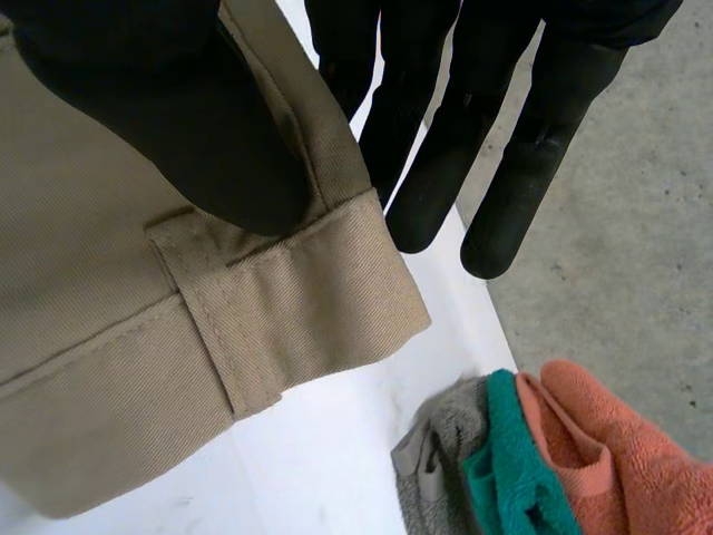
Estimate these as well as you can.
**Question:** Verify: the point at <630, 312> has smaller depth from the camera than the point at <305, 514>. Yes or no?
**Answer:** no

**Question:** Give an estimate of the distance between the point at <630, 312> and the orange towel near <602, 446>. Answer in a sentence.
**Answer:** The vector from the point at <630, 312> to the orange towel near <602, 446> has a length of 41.5 cm.

**Question:** What is the depth value of the orange towel near <602, 446>? Answer in a sentence.
**Answer:** In camera coordinates, the orange towel near <602, 446> has a depth of 26.5 cm.

**Question:** I need to know: is the point at <637, 76> nearer the camera than the point at <255, 518> is? Yes or no?
**Answer:** no

**Question:** Compute the depth of the point at <295, 396> in camera coordinates. Answer in a sentence.
**Answer:** The camera's distance to the point at <295, 396> comes out to 26.5 cm.

**Question:** Which object, the point at <591, 503> or the point at <499, 382>, has more distance to the camera? Answer in a sentence.
**Answer:** Comparing the point at <591, 503> with the point at <499, 382>, the object at greater depth is the point at <499, 382>.

**Question:** In the actual world, the point at <591, 503> is how far from the point at <637, 76>? Answer in a sentence.
**Answer:** Between the point at <591, 503> and the point at <637, 76>, the distance is 52.8 cm.

**Question:** distance between the point at <499, 382> and the point at <255, 518>? Answer in a sentence.
**Answer:** As the crow flies, the point at <499, 382> to the point at <255, 518> is 24.7 cm.

